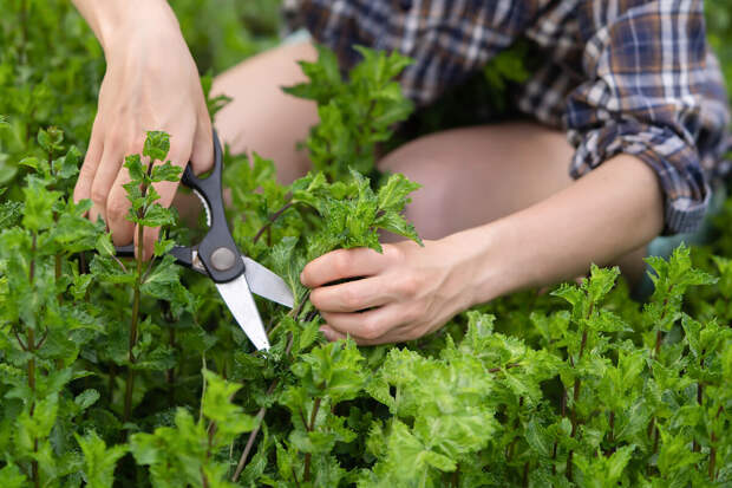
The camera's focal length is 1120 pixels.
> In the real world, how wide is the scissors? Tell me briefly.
101 millimeters, roughly.
